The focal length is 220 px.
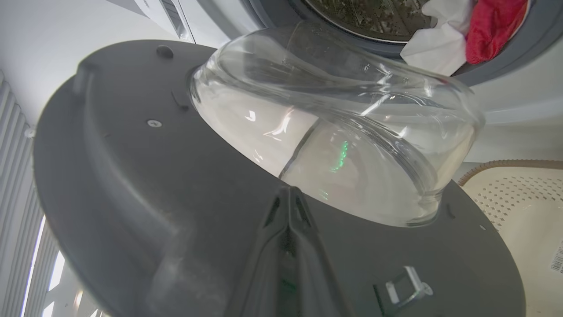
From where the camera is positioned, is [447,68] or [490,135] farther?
[490,135]

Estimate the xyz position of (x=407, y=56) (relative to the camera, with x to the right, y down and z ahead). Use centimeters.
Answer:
(17.6, -14.0, 29.8)

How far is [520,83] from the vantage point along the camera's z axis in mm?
222

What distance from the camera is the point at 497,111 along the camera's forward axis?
0.930 feet

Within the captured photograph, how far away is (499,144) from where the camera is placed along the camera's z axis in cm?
35.6

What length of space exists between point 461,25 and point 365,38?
0.14 m

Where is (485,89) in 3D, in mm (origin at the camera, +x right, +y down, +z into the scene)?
(254, -83, 259)

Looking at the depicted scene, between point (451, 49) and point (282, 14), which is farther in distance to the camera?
point (282, 14)

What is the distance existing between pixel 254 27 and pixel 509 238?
1.902 ft

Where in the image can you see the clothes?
(463,29)

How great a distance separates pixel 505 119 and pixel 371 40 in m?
0.22

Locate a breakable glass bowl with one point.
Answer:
[352, 131]

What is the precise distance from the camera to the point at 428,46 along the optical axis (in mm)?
282

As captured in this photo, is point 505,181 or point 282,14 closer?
point 282,14

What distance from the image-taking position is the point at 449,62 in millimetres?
263

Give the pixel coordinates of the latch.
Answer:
[407, 286]

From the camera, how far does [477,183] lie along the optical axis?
0.38 metres

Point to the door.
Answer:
[131,184]

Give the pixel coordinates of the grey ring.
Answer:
(506,61)

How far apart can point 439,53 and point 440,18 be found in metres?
0.05

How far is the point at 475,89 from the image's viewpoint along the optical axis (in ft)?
0.88

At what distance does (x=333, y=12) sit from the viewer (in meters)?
0.36
